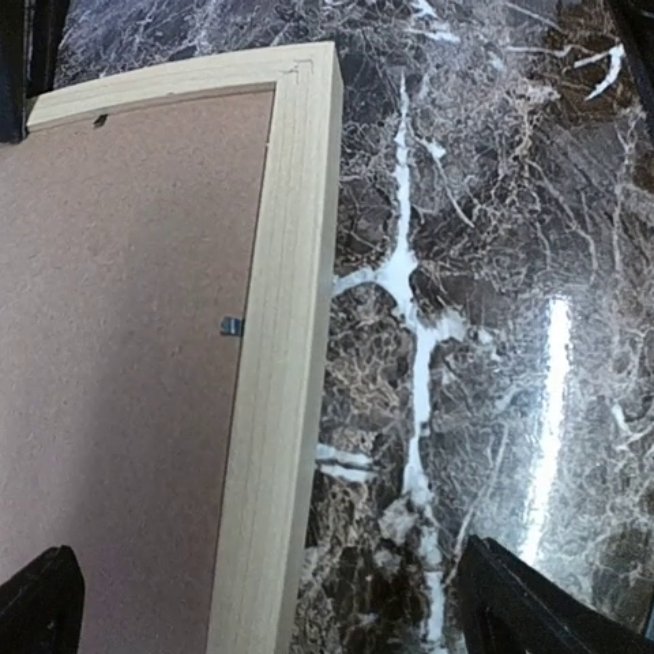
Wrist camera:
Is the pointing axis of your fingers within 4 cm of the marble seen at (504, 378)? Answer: No.
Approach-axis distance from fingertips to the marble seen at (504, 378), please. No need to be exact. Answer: Roughly 6 cm ahead of the tips.
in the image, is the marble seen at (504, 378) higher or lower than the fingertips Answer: In the image, the marble seen at (504, 378) appears higher than the fingertips.
